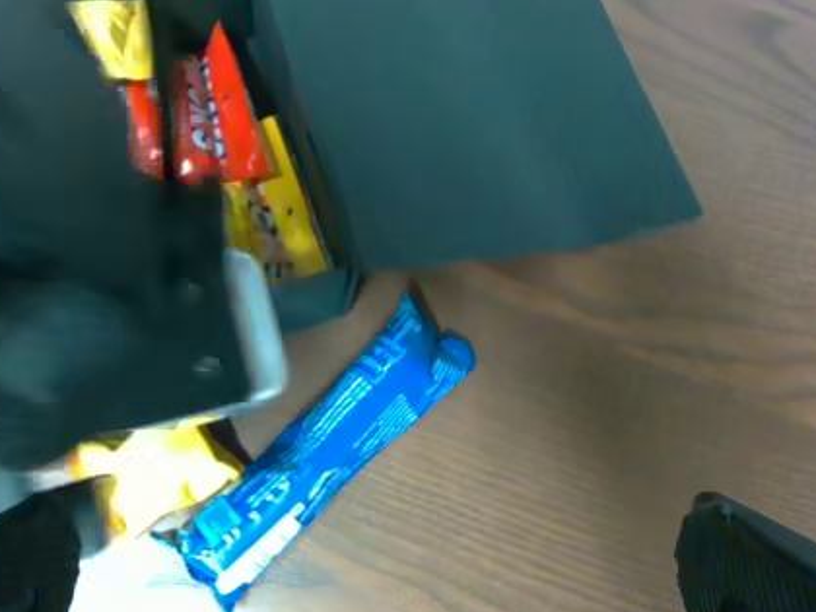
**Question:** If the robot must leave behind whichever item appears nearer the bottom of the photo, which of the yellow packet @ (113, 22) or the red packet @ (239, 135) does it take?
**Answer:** The yellow packet.

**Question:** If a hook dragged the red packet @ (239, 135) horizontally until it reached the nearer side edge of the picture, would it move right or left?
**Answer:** Left.

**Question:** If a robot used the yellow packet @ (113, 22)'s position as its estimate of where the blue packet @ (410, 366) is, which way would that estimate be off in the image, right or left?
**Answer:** Left.

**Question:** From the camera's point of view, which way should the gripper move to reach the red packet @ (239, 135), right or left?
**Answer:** Left.

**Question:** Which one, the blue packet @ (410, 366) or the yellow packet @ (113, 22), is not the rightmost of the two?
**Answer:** The yellow packet.

